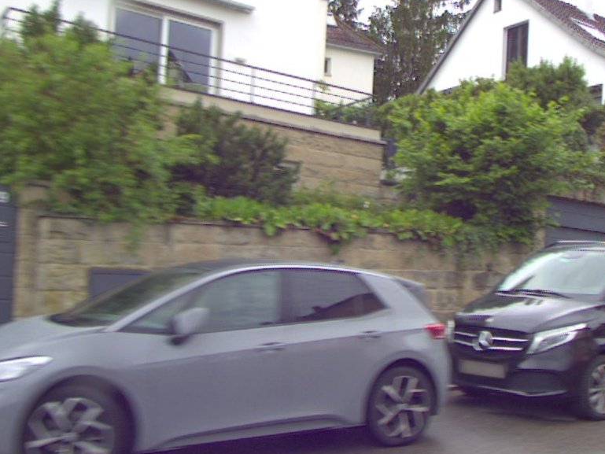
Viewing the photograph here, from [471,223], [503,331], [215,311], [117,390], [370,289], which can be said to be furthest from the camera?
[471,223]

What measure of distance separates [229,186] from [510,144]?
4989mm

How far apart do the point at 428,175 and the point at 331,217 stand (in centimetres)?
365

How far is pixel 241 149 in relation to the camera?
12023 millimetres

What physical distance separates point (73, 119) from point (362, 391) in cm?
562

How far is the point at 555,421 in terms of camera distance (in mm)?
7638

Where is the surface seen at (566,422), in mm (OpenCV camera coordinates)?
(2645, 1877, 7620)

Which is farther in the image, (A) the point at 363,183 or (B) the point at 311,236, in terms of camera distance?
(A) the point at 363,183

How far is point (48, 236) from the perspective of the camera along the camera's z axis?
9515 millimetres

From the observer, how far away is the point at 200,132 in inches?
438

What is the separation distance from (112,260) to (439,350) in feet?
15.7

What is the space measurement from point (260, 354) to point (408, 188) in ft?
31.2

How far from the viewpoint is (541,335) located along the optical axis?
7877 mm

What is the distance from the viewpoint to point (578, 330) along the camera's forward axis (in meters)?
7.89

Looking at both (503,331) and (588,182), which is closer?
(503,331)

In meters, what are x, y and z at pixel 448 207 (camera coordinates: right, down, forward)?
(2.94, -0.38, 15.64)

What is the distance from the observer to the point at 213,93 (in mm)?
14840

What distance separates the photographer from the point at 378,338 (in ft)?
21.6

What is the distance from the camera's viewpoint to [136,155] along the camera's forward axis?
32.7 ft

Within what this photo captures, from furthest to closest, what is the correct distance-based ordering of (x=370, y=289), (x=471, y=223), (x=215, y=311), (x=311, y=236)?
1. (x=471, y=223)
2. (x=311, y=236)
3. (x=215, y=311)
4. (x=370, y=289)

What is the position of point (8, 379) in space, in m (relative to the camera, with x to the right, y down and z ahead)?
(-1.93, 0.97, 5.09)

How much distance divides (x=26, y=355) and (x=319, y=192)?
30.4 feet

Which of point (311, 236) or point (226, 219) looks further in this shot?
point (311, 236)
